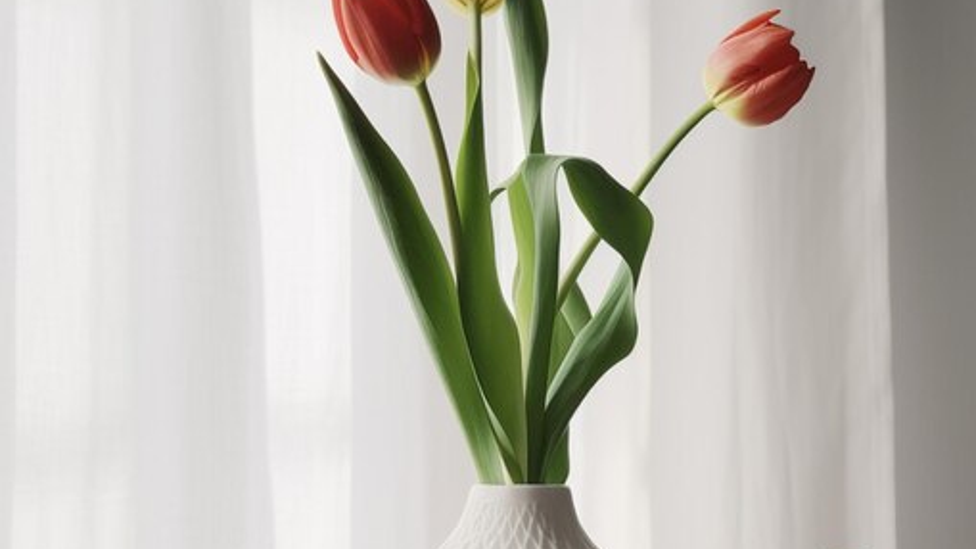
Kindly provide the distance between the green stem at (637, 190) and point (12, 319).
16.6 inches
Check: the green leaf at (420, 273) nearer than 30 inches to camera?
No
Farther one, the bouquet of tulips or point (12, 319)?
Point (12, 319)
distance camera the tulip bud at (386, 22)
36.5 inches
